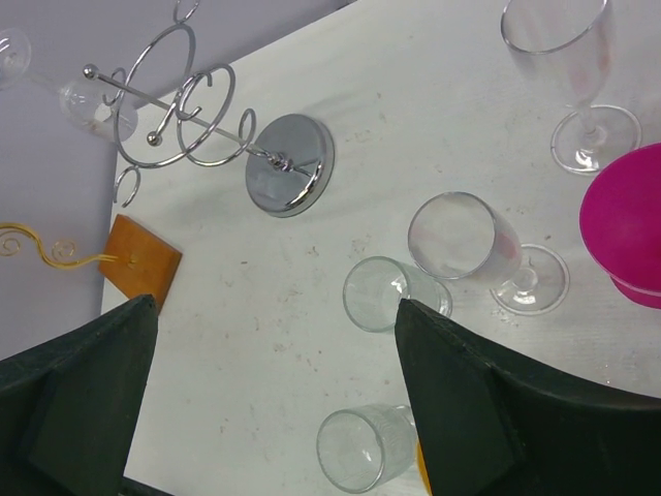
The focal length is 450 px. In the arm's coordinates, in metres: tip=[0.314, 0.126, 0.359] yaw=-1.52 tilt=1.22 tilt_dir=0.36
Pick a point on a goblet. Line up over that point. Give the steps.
Goblet: pixel (559, 31)
Going straight down, the gripper lands at: (522, 335)
Gap right in the image ≈ 0.079 m
Gap up in the image ≈ 0.171 m
Image right, in the arm's axes = (cos(yaw), sin(yaw)) = (cos(-1.52), sin(-1.52)) = (0.051, -0.999)
Image up, in the arm's axes = (-sin(yaw), cos(yaw)) = (0.999, 0.051)
Move = gap right × image right + gap up × image up = 0.079 × (0.051, -0.999) + 0.171 × (0.999, 0.051) = (0.175, -0.070) m
Goal = tip + move = (0.314, 0.126) + (0.175, -0.070) = (0.489, 0.056) m
Distance to move = √(0.175² + (-0.070)²) = 0.188 m
Already lined up (within 0.02 m)? 0.188 ≥ 0.02, so no
